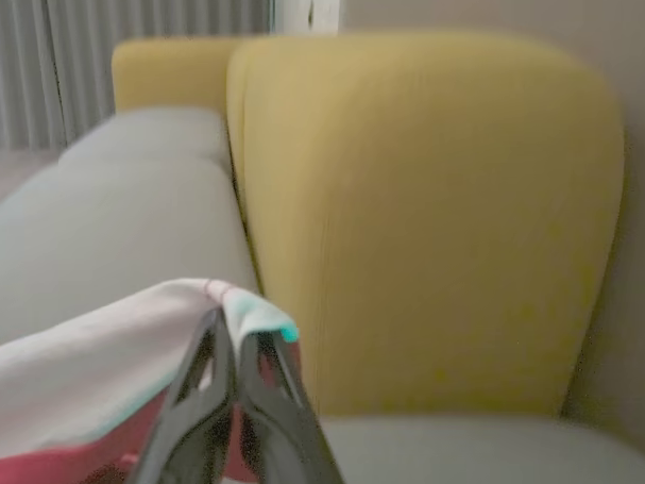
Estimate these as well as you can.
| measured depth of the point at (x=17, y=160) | 2.97 metres. |
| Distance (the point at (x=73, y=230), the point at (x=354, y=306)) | 0.62 metres. |
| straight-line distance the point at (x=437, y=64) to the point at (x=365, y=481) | 0.34 metres. |
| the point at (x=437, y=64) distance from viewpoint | 0.47 metres. |
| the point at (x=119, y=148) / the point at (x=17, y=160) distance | 1.84 metres. |
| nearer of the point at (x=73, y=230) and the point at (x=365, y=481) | The point at (x=365, y=481). |
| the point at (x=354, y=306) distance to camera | 0.50 metres. |
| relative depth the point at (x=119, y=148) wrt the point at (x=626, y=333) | 1.07 metres. |
